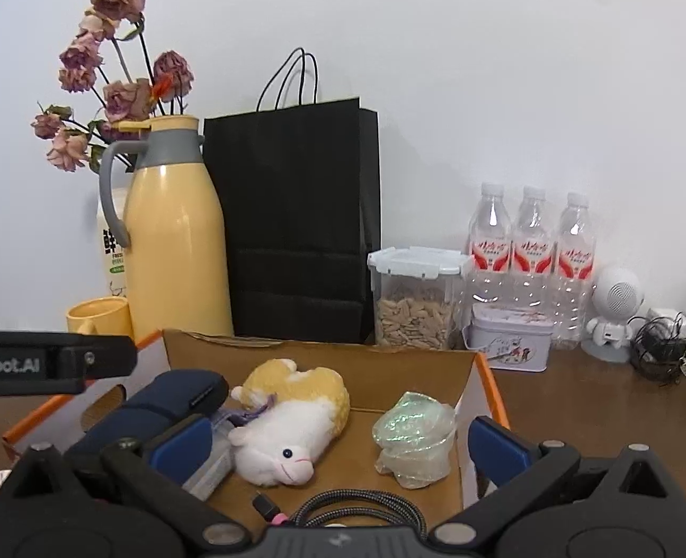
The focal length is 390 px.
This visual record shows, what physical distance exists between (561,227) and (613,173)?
0.130 m

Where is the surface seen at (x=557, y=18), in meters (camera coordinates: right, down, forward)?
(0.322, -0.412, 0.438)

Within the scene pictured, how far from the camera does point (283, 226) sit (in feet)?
1.732

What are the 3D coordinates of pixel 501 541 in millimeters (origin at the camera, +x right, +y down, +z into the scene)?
(25, 40, 48)

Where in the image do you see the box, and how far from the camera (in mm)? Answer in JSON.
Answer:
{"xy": [491, 393], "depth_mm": 261}

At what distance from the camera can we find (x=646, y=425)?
0.304m

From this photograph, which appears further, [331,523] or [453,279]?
[453,279]

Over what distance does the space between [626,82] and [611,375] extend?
1.435 ft

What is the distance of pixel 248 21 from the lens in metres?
0.577

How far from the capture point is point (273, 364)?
34.6cm

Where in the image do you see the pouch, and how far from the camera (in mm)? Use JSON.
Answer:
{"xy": [155, 414], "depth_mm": 223}

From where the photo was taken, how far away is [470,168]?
0.540 metres

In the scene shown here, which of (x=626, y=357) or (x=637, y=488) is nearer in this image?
(x=637, y=488)

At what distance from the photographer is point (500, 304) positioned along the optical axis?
0.501m

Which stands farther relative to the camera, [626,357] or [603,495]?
[626,357]

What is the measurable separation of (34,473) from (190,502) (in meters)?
0.041

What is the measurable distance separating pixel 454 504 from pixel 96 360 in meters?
0.243

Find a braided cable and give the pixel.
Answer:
(356, 510)

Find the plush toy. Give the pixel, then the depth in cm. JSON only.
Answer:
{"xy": [287, 430], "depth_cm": 26.4}

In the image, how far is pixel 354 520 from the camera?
0.224 m

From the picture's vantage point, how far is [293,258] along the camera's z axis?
530mm
